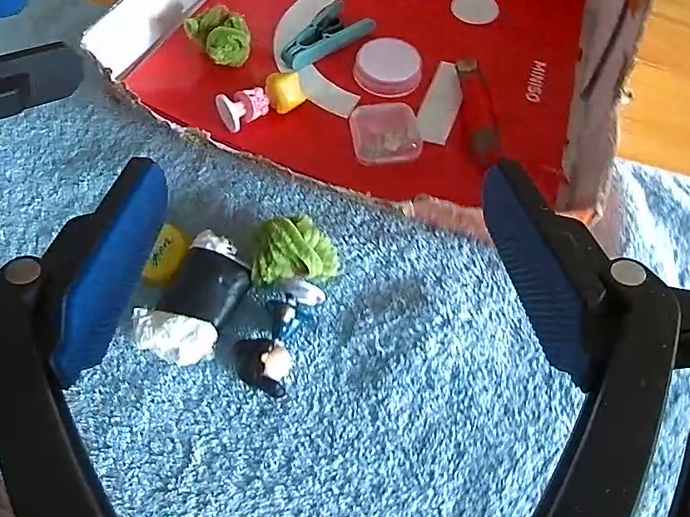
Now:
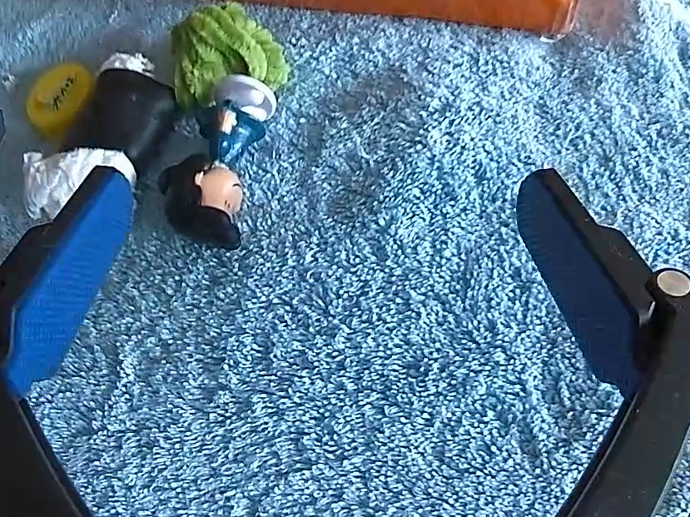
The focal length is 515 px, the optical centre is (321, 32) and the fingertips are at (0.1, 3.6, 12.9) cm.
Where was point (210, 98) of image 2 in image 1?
[277, 287]
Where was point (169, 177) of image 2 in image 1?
[242, 348]
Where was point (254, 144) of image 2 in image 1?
[304, 323]
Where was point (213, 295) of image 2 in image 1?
[260, 421]
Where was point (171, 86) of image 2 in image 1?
[248, 269]
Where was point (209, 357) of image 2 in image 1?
[251, 458]
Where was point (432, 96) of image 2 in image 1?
[437, 312]
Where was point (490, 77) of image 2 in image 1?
[486, 299]
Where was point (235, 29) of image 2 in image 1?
[303, 243]
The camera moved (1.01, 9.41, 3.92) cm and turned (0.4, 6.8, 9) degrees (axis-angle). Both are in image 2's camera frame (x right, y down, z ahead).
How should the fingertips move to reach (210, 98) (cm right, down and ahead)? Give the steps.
Match in image 1: (277, 287)
Lens distortion: too large to triangulate
Depth ≈ 15.9 cm
Right of the camera = (x - centre x) * depth / focal length = (210 - 321) * 15.9 / 515 = -3.4 cm
Down from the camera = (y - centre y) * depth / focal length = (98 - 32) * 15.9 / 515 = 2.0 cm
From the fingertips = (right, down, depth) - fingertips = (-3.4, 2.0, 15.9) - (0.1, 3.6, 12.9) = (-3.5, -1.6, 3.0) cm
Would the fingertips close on that exact spot? no
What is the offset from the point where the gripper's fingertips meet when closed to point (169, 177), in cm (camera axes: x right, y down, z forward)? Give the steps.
Match in image 1: (242, 348)
Lens distortion: too large to triangulate
Depth ≈ 13.4 cm
Right of the camera ≈ -4.2 cm
Down from the camera ≈ 4.0 cm
From the fingertips = (right, down, depth) - fingertips = (-4.2, 4.0, 13.4) - (0.1, 3.6, 12.9) = (-4.3, 0.4, 0.5) cm
Would the fingertips close on that exact spot? maybe
